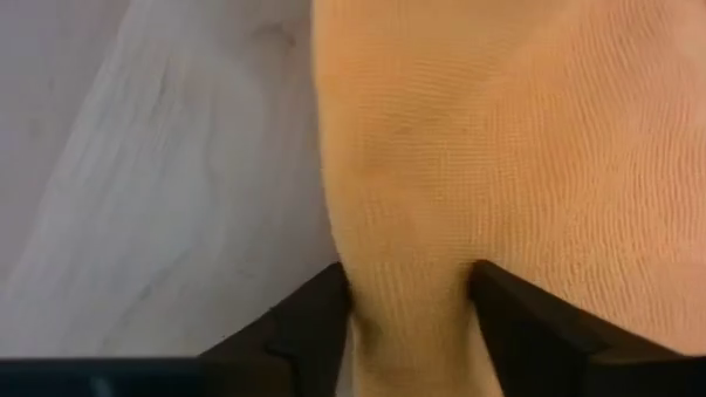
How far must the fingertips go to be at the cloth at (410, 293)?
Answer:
15 millimeters.
